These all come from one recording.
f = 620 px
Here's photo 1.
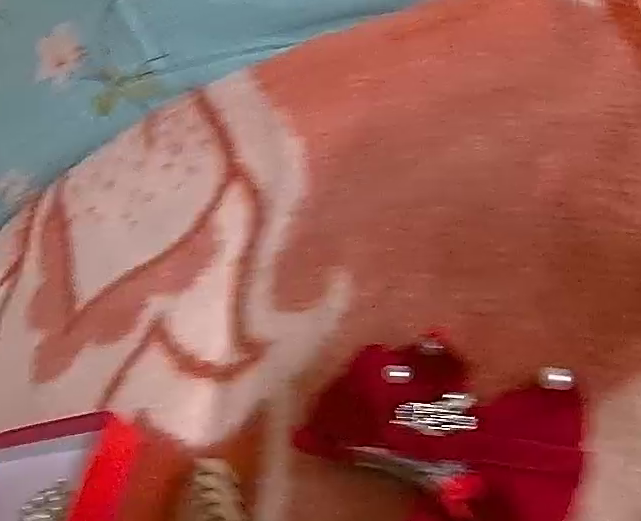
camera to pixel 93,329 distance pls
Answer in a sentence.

Seen from the camera, pixel 93,329 lies at a depth of 0.456 metres.

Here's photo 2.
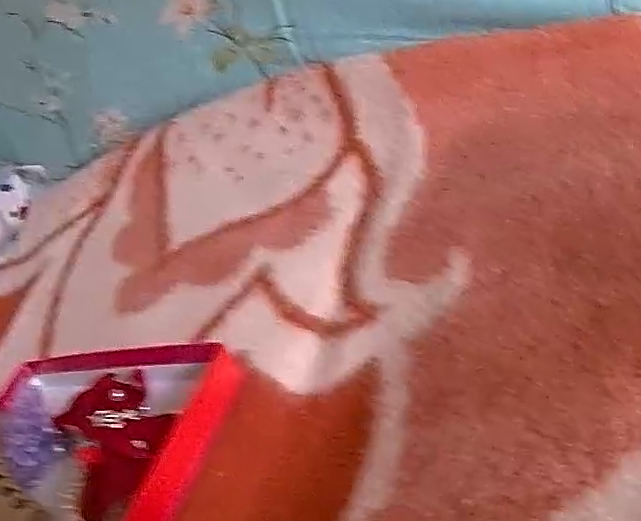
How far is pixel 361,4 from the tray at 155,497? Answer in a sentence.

The straight-line distance between pixel 361,4 and the tray at 155,497 is 0.430 metres.

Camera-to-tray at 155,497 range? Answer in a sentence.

The distance between the camera and the tray at 155,497 comes out to 0.277 metres.

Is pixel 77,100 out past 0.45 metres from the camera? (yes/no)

Yes

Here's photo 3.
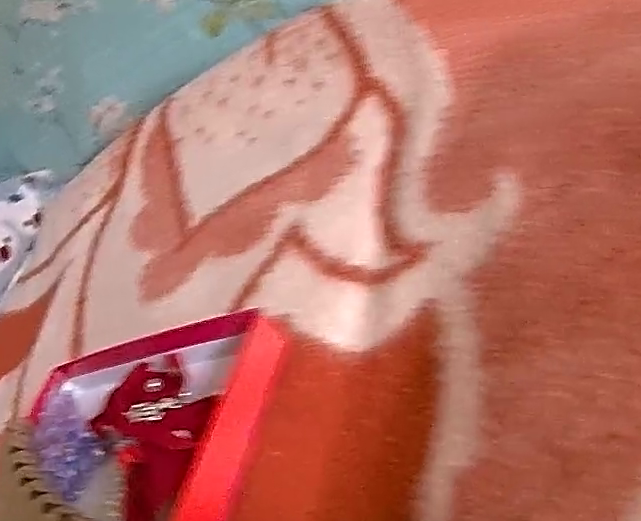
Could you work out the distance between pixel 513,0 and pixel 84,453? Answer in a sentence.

distance from pixel 513,0 to pixel 84,453 is roughly 0.406 metres

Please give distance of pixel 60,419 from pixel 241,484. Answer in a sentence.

Between pixel 60,419 and pixel 241,484, the distance is 0.152 metres.

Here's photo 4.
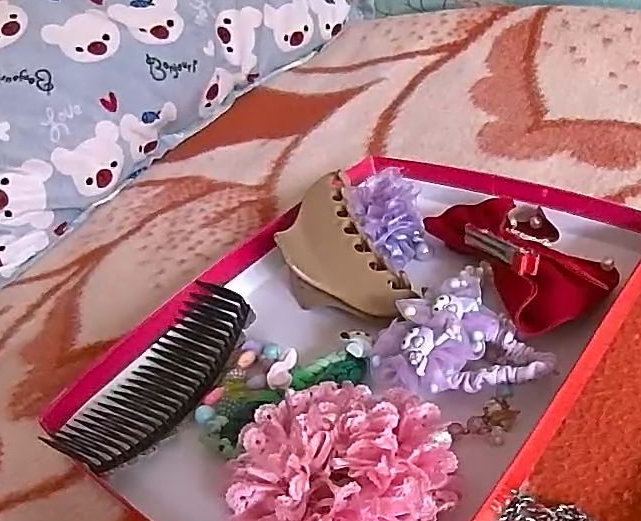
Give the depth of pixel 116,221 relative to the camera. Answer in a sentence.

Pixel 116,221 sits 0.534 metres from the camera.

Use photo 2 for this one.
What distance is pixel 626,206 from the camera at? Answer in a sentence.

In camera coordinates, pixel 626,206 has a depth of 0.311 metres.

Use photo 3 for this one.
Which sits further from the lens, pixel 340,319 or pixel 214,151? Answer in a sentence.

Of pixel 214,151 and pixel 340,319, the camera is farther from pixel 214,151.

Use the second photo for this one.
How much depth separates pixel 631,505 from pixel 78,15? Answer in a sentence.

Measured from the camera, pixel 78,15 sits behind pixel 631,505 by 0.406 metres.

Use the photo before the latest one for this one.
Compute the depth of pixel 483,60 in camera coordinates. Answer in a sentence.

The z-distance from the camera to pixel 483,60 is 0.394 metres.

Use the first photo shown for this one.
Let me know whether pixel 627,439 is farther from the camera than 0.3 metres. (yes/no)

No

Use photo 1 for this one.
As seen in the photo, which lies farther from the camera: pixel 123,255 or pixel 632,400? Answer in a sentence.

Depth comparison of pixel 123,255 and pixel 632,400: the farther is pixel 123,255.

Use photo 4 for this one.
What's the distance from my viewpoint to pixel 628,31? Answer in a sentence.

Measured from the camera, pixel 628,31 is 0.491 metres away.

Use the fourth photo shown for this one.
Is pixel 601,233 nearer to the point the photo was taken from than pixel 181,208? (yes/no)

Yes

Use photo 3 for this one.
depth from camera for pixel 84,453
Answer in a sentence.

From where the picture was taken, pixel 84,453 is about 0.343 metres away.

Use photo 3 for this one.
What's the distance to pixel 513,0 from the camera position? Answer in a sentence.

Pixel 513,0 sits 0.391 metres from the camera.

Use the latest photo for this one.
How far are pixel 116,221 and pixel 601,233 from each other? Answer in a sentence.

As the crow flies, pixel 116,221 to pixel 601,233 is 0.395 metres.

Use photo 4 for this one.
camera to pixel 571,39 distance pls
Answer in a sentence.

Measured from the camera, pixel 571,39 is 0.528 metres away.

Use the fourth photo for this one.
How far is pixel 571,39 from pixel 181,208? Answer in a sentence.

Measured point to point, pixel 571,39 and pixel 181,208 are 0.384 metres apart.

